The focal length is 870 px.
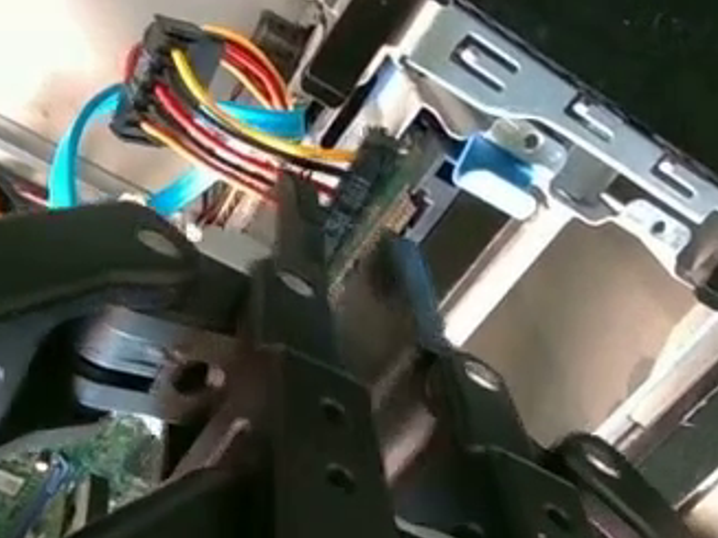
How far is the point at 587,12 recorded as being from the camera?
0.146 m

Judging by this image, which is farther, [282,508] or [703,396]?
[703,396]

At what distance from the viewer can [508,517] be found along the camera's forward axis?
0.091 meters

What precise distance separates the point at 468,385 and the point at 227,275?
0.037 m

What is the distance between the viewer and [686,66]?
15.3cm

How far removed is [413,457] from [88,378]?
0.044 m

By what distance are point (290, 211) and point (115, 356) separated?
0.049 m

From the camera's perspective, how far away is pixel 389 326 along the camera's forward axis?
0.134 meters

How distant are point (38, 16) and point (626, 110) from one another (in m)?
0.223

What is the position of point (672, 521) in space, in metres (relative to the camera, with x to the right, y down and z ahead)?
(0.040, 0.033, 0.114)

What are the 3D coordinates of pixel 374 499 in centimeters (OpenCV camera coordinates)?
(0.1, 2.2, 8.3)

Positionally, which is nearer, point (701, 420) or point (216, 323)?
point (216, 323)

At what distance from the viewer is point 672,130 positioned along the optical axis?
15.9 centimetres

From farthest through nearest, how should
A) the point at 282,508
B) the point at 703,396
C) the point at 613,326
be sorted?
the point at 613,326 → the point at 703,396 → the point at 282,508

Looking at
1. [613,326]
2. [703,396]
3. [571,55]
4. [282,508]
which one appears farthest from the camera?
[613,326]

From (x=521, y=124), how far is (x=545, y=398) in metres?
0.112

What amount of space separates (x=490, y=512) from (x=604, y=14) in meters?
0.089

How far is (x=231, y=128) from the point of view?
0.163m

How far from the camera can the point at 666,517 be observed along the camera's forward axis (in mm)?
114

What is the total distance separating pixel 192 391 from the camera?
11.0cm

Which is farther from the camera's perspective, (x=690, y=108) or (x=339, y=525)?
(x=690, y=108)

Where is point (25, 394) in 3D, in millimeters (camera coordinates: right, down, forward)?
(-38, 14, 96)

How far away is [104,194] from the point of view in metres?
0.335
